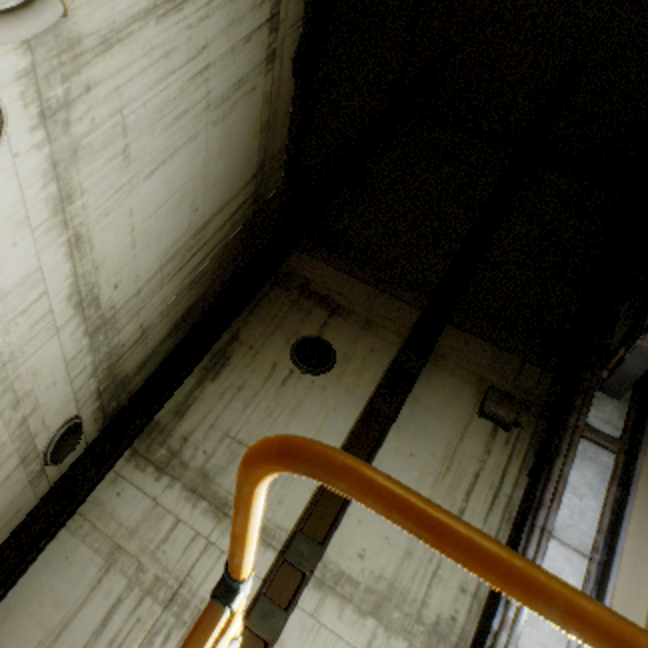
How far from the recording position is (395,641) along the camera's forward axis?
382 inches

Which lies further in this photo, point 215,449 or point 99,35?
point 215,449

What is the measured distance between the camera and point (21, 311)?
6.83 metres

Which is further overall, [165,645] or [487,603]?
[487,603]

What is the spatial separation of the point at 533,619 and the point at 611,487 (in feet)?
6.36

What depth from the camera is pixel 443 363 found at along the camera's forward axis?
1266cm

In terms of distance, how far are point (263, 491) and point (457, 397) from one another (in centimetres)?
1087

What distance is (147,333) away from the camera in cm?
1022

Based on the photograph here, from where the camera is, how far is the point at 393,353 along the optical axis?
12.6 m

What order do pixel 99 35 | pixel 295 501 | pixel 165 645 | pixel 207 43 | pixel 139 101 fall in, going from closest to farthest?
pixel 99 35, pixel 139 101, pixel 207 43, pixel 165 645, pixel 295 501

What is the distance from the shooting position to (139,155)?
24.5 ft

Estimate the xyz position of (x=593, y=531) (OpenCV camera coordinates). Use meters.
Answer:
(2.88, 2.23, 8.32)

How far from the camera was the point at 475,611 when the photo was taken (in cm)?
1016

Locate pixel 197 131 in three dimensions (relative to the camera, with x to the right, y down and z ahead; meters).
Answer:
(-1.79, -2.71, 8.52)

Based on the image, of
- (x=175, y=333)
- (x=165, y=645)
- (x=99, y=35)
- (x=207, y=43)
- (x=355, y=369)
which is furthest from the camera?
(x=355, y=369)

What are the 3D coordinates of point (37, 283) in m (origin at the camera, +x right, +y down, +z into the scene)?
(-3.29, -0.46, 6.85)

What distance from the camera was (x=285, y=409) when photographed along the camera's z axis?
1150cm

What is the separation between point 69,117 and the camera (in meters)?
5.97

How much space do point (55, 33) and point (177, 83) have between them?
2.35 meters

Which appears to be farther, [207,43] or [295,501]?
[295,501]

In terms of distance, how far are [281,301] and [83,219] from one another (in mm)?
6210

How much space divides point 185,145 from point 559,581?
26.3ft

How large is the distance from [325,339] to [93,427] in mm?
4639
